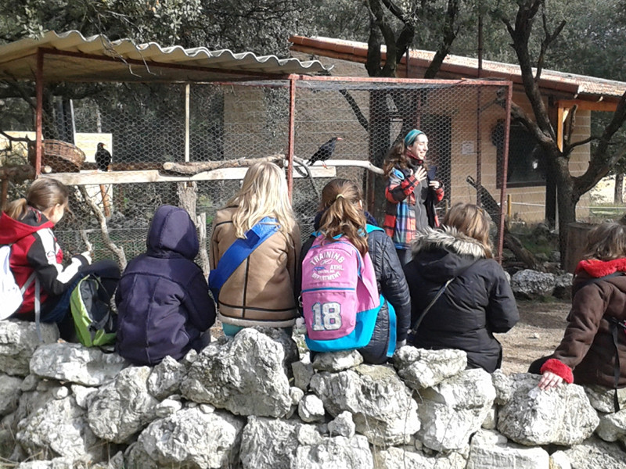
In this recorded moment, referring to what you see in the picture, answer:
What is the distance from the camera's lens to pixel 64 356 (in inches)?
138

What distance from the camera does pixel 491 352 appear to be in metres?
3.36

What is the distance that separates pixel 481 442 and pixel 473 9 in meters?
6.58

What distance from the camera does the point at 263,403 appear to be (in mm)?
3150

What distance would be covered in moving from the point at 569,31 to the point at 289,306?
22.6 m

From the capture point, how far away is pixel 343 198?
3.21 metres

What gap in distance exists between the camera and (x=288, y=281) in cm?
342

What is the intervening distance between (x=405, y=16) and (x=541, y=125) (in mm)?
2579

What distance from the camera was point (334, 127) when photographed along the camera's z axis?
12.9 meters

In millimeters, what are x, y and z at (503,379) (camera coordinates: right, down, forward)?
(906, 690, 3182)

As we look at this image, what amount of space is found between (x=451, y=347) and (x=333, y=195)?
3.15ft

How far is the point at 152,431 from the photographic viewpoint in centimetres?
320

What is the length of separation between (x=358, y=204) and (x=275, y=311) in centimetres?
69

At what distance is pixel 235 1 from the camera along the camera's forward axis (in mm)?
11242

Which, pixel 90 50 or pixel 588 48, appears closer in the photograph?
pixel 90 50

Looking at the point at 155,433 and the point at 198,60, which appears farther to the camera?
the point at 198,60

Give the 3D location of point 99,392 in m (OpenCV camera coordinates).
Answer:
(-1.08, 0.80, 3.38)

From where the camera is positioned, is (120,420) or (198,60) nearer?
(120,420)

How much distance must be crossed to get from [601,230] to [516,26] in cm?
675

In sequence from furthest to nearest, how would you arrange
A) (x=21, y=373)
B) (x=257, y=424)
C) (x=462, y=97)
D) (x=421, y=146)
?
(x=462, y=97), (x=421, y=146), (x=21, y=373), (x=257, y=424)

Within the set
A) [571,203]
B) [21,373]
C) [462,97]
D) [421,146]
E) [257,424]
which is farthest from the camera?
[462,97]

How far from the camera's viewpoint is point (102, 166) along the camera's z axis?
30.3 feet

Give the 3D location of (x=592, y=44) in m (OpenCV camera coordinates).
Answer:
(9.79, -6.67, 23.41)
